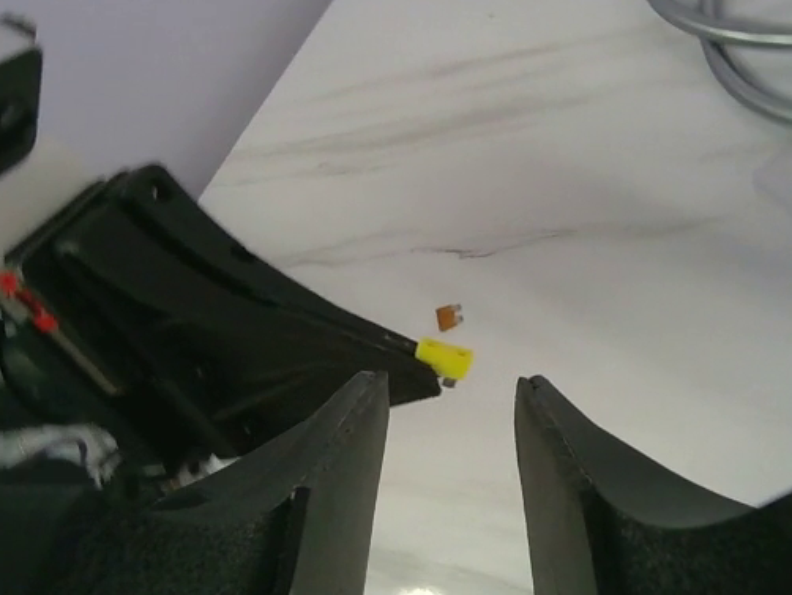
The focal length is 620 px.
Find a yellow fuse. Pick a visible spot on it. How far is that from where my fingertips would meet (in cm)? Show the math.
Where the fingertips would meet: at (438, 387), depth ~ 14.9 cm
Yellow fuse: at (452, 362), depth ~ 21.4 cm
Ahead = object depth - fingertip depth = 21.4 - 14.9 = 6.5 cm
Right of the fingertips ~ 0.2 cm
Down from the fingertips ~ -0.1 cm
Total distance = sqrt(ahead**2 + right**2 + down**2) = sqrt(6.5**2 + 0.2**2 + (-0.1)**2) = 6.5 cm
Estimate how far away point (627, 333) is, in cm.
39.1
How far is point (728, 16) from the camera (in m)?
0.429
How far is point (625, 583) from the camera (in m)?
0.057
